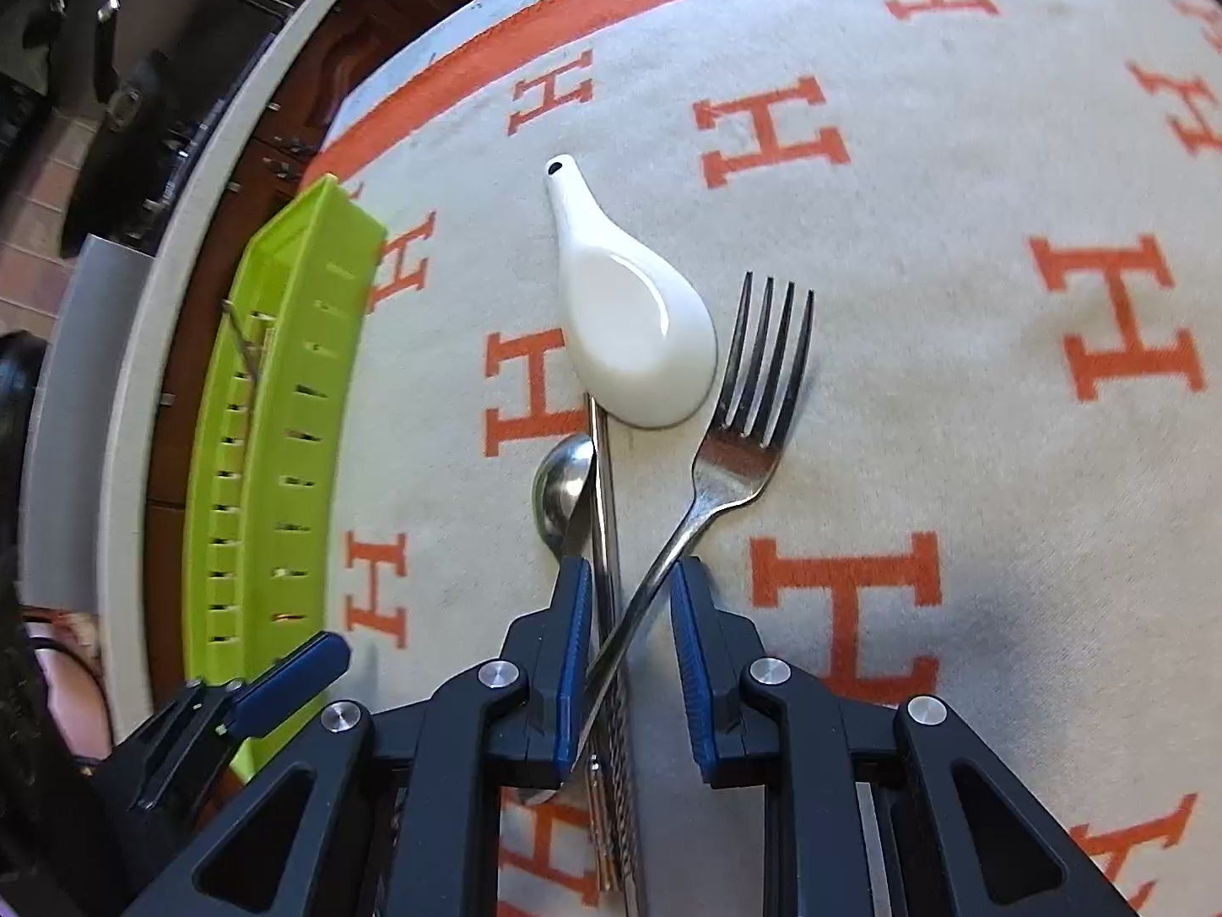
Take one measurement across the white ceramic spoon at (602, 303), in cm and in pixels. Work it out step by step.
Physical span ≈ 3.5 cm
Edge pixels: (565, 339), (655, 254)
Span in pixels = √((655 − 565)² + (339 − 254)²) = 124 px
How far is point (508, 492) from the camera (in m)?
0.163
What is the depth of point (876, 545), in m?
0.108
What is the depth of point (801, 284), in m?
0.128
